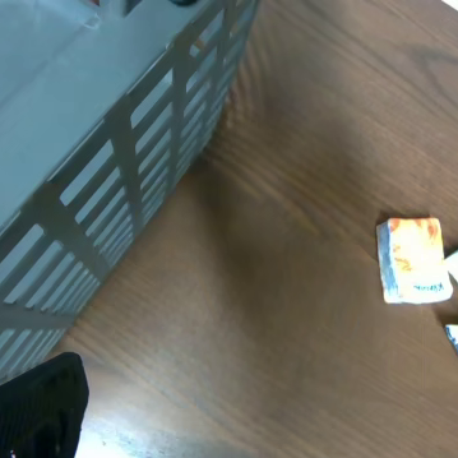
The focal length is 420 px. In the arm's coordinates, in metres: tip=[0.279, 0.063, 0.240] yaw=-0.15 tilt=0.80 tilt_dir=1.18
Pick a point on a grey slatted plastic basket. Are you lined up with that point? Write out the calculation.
Grey slatted plastic basket: at (52, 262)
Going straight down, the gripper lands at: (203, 369)
Offset right in the picture: about -0.071 m
Offset up in the picture: about 0.039 m
Picture right, in the arm's axes = (cos(yaw), sin(yaw)) = (cos(-0.15), sin(-0.15)) = (0.989, -0.149)
Picture up, in the arm's axes = (-sin(yaw), cos(yaw)) = (0.149, 0.989)
Move = offset right * picture right + offset up * picture up = -0.071 * (0.989, -0.149) + 0.039 * (0.149, 0.989) = (-0.064, 0.049) m
Goal = tip + move = (0.279, 0.063) + (-0.064, 0.049) = (0.215, 0.112) m
Length of the move = sqrt((-0.064)^2 + 0.049^2) = 0.081 m
Lined up (within 0.02 m)? 0.081 >= 0.02, so no
